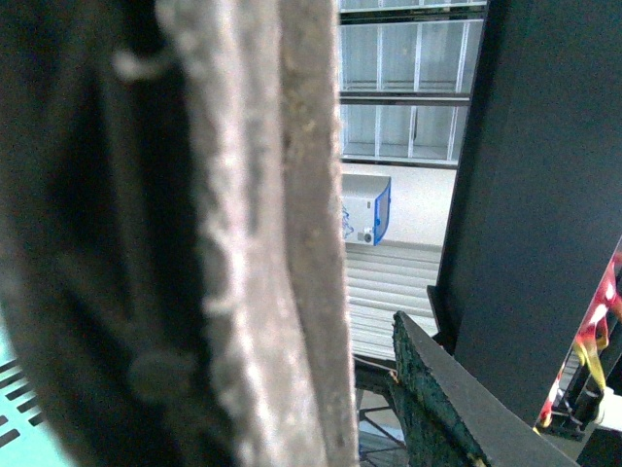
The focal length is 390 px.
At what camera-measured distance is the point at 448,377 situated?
7.4 cm

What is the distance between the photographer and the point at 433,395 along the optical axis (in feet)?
0.245

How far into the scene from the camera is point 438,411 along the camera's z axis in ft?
0.238

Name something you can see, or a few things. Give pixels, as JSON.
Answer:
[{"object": "blurred brown band", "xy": [254, 244]}]

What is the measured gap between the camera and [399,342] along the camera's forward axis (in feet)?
0.309

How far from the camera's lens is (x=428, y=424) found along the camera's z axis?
3.02 inches
